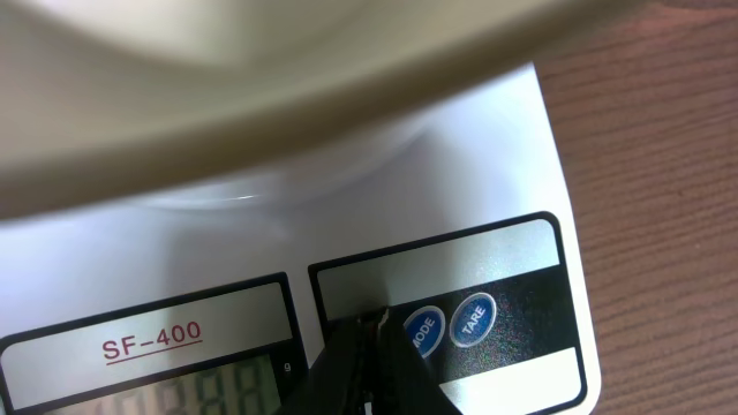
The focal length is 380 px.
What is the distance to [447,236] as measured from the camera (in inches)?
3.82

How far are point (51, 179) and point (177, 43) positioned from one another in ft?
0.152

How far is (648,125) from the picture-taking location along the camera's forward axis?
12.9cm

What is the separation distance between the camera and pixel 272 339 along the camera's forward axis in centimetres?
9.3

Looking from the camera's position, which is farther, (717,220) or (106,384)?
(717,220)

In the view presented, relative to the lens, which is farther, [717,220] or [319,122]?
[717,220]

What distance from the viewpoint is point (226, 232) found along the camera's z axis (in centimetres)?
9.1

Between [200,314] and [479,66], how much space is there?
0.103m

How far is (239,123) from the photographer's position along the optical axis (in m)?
0.096

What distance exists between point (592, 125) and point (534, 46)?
0.109 ft

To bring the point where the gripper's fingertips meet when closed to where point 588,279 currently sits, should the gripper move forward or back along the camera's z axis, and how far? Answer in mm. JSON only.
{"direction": "forward", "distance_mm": 26}

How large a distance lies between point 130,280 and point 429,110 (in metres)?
0.085

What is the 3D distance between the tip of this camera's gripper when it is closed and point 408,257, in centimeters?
2.3

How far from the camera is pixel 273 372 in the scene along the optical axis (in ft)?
0.305

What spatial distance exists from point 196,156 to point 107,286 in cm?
3.7

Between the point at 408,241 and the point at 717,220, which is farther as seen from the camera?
the point at 717,220

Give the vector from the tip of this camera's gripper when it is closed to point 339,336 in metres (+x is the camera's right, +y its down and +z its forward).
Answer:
(-0.006, -0.006, -0.013)

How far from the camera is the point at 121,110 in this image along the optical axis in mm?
95

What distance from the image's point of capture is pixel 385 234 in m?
0.095

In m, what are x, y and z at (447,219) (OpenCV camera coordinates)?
(0.020, 0.003, 0.097)

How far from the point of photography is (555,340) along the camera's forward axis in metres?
0.102

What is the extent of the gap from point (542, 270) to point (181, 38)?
0.379 feet

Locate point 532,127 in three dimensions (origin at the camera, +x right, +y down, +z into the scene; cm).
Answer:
(4.3, -2.2, 10.0)

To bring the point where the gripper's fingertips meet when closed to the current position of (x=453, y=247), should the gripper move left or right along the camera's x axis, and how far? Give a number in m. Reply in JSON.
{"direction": "right", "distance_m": 0.022}

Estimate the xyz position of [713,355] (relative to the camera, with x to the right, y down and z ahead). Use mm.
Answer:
(114, 49, 124)
